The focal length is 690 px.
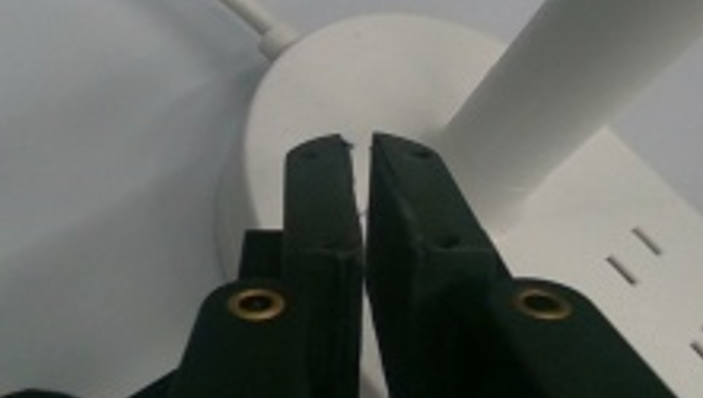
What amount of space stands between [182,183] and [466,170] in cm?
7.0

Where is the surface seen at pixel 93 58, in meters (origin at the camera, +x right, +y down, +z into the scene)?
(-0.068, -0.037, 0.175)

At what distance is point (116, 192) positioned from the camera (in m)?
0.159

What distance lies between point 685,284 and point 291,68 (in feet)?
0.337

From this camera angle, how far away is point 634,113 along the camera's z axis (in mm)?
241

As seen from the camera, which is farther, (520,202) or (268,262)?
(520,202)

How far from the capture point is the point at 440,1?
23.7 cm

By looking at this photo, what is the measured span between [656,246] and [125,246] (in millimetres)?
123

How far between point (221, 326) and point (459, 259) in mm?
27

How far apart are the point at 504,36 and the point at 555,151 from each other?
0.124m

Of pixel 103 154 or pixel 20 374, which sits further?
pixel 103 154

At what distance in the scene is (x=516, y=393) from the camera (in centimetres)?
6.6

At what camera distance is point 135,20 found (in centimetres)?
18.6

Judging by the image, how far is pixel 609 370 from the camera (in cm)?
6.4

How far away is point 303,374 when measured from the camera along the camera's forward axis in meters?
0.061

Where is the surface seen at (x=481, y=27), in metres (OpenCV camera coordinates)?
(0.044, -0.059, 0.237)

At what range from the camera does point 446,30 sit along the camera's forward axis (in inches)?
7.14

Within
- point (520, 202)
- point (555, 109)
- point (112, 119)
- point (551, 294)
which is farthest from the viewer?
point (112, 119)

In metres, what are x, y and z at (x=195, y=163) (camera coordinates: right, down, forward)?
(-0.039, -0.009, 0.171)

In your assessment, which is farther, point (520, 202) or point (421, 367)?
point (520, 202)

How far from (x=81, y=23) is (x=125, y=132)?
37 mm

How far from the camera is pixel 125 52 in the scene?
180 millimetres

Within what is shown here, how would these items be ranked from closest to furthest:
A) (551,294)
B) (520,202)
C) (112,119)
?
(551,294), (520,202), (112,119)
